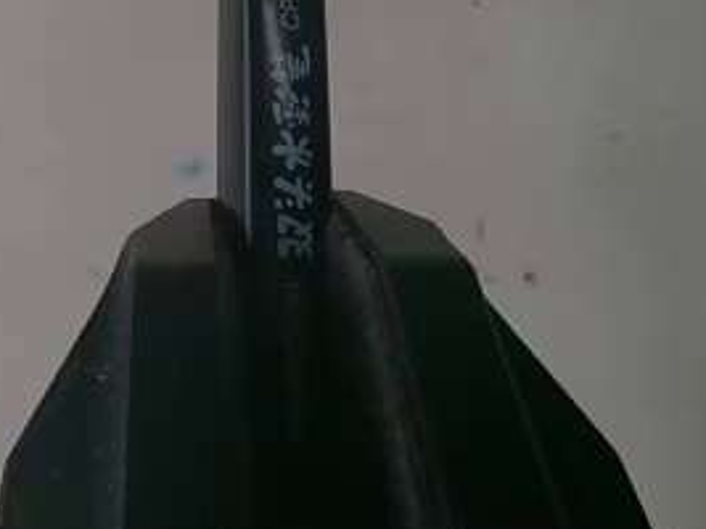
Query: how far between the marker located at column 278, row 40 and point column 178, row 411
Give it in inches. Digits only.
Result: 1.6
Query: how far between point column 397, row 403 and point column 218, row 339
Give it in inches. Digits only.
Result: 0.5
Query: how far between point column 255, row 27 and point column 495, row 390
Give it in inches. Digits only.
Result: 1.6
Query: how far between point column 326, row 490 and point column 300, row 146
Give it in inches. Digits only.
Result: 1.2
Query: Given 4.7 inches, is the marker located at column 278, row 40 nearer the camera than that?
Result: yes
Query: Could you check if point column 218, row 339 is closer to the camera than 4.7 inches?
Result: yes
